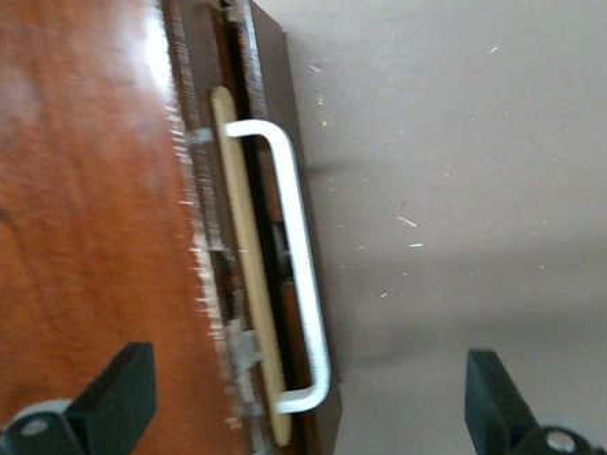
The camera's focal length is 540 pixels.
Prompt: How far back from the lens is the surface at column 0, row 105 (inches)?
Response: 9.8

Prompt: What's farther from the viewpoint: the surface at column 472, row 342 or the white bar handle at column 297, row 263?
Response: surface at column 472, row 342

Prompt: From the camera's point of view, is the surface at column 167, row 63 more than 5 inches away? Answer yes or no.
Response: yes

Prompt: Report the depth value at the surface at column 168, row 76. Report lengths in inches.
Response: 9.2

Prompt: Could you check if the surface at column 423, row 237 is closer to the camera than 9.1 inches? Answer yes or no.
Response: no

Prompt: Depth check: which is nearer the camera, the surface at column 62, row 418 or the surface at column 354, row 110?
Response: surface at column 62, row 418

